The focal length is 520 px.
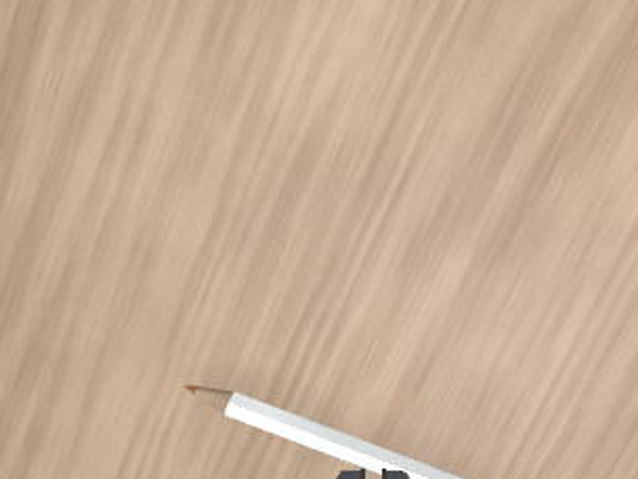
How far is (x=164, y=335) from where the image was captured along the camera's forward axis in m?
0.16

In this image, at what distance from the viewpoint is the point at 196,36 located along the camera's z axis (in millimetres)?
146

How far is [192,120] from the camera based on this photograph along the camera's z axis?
15.0 cm

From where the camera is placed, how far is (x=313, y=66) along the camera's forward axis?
14.3 cm

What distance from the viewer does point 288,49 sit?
0.469 ft

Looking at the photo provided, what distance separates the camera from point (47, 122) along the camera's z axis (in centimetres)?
15.7

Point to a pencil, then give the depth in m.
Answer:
[368,454], 0.151 m

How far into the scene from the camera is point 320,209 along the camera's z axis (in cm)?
14.9
